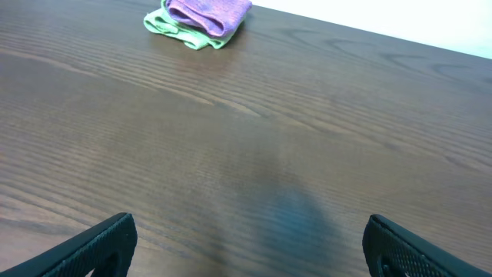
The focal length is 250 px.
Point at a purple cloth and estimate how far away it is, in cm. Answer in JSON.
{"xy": [216, 15], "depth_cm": 37.2}
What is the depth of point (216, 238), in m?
0.21
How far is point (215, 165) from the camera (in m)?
0.26
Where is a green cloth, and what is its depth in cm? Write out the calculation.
Position in the image: (159, 23)
Endpoints: (145, 16), (223, 45)
Span in pixels = √((223 − 145)² + (45 − 16)²) = 83 px
Real span ≈ 13.4 cm
Distance = focal length × real span ÷ span in pixels = 250 × 13.4 ÷ 83 = 40.4 cm
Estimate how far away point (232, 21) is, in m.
0.39
